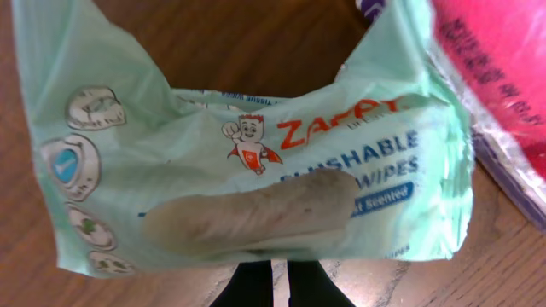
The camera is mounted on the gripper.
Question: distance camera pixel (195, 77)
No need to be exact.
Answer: Its depth is about 9 cm.

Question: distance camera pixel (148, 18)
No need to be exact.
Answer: Its depth is about 9 cm.

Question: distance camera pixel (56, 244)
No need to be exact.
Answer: Its depth is about 10 cm.

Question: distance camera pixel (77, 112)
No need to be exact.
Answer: Its depth is about 8 cm.

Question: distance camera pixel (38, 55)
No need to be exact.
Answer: Its depth is about 8 cm.

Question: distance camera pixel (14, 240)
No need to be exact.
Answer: Its depth is about 10 cm.

